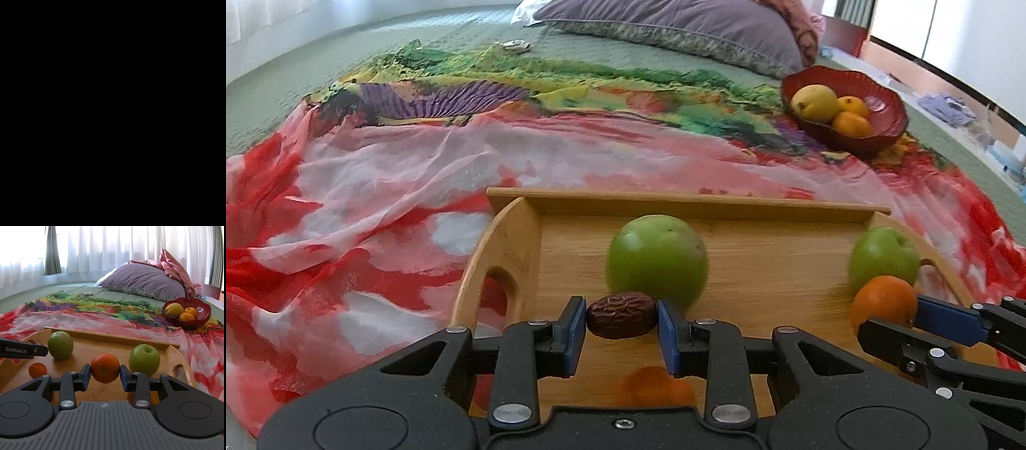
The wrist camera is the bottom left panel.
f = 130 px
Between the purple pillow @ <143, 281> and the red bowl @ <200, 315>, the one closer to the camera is the red bowl.
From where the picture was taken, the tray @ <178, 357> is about 9.2 inches away.
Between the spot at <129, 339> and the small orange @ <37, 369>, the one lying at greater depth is the spot at <129, 339>.
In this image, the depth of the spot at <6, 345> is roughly 4.1 inches.
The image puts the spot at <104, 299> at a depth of 25.5 inches.
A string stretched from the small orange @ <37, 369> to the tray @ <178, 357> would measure 10.5 inches.
